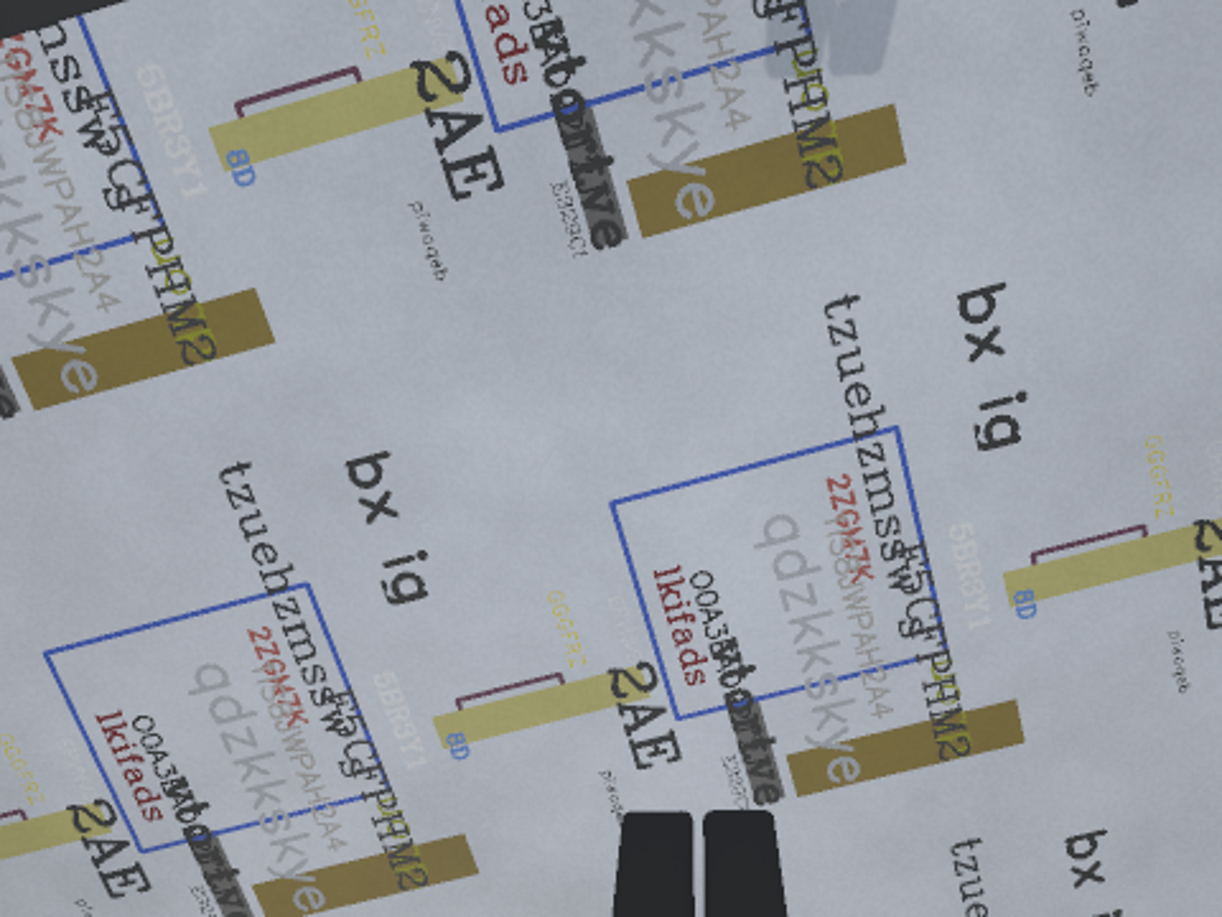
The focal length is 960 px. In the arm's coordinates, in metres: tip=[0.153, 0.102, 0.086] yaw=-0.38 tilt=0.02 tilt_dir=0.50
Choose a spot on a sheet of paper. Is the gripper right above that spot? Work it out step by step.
Sheet of paper: at (686, 454)
Where the gripper would land: (690, 624)
Offset right in the picture: about 0.000 m
Offset up in the picture: about 0.030 m
Picture right, in the arm's axes = (cos(yaw), sin(yaw)) = (cos(-0.38), sin(-0.38)) = (0.929, -0.371)
Picture up, in the arm's axes = (-sin(yaw), cos(yaw)) = (0.371, 0.929)
Move = offset right * picture right + offset up * picture up = 0.000 * (0.929, -0.371) + 0.030 * (0.371, 0.929) = (0.011, 0.028) m
New position = tip + move = (0.153, 0.102) + (0.011, 0.028) = (0.164, 0.130) m
Distance to move = sqrt(0.011^2 + 0.028^2) = 0.030 m
Lined up (within 0.02 m)? 0.030 >= 0.02, so no
